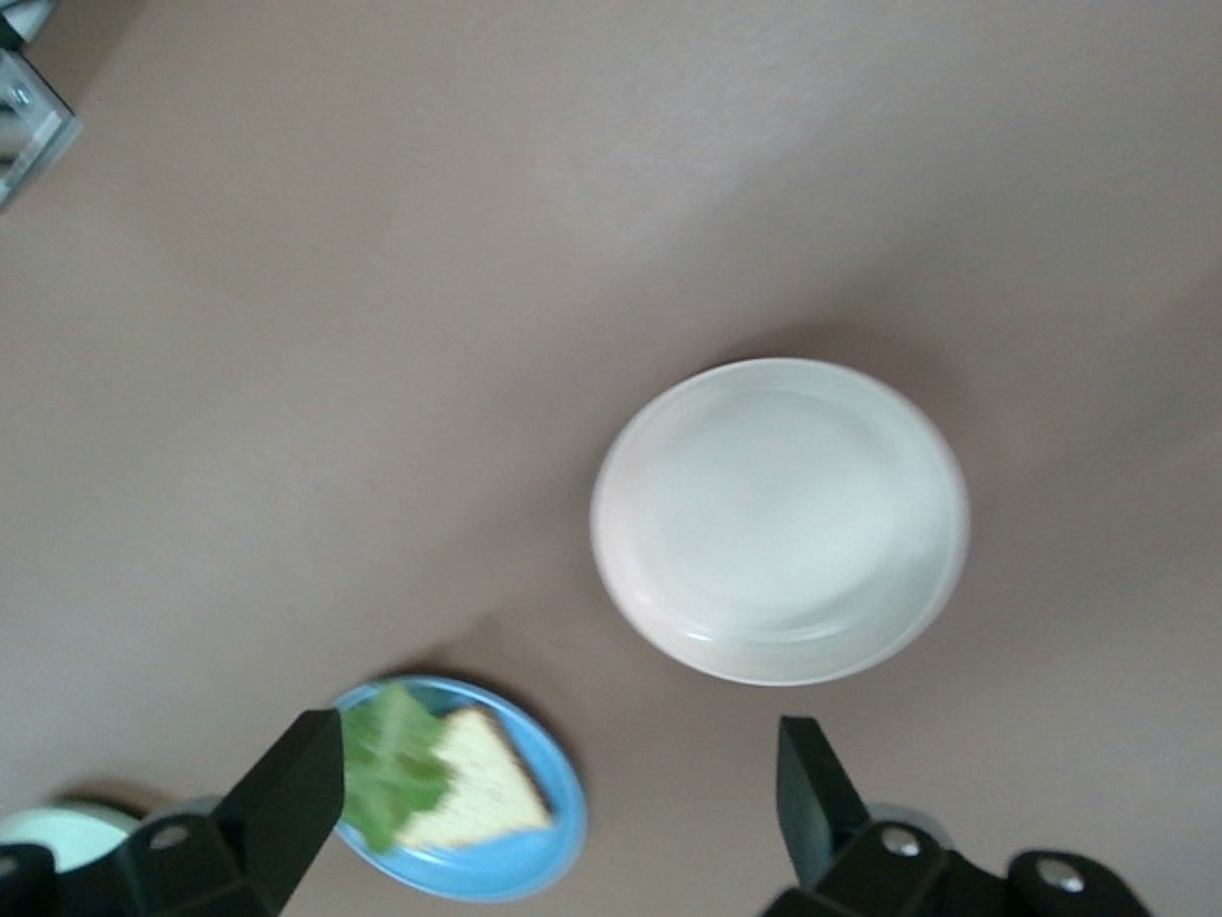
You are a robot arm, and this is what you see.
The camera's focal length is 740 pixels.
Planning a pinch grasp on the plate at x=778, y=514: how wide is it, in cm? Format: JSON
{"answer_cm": 20.3}
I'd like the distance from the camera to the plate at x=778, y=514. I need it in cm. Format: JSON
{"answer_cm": 42.6}
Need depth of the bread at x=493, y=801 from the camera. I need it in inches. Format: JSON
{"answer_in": 20.7}
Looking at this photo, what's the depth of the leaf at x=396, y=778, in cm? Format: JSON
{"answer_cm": 51.1}
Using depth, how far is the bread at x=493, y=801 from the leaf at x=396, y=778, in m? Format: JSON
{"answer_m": 0.071}
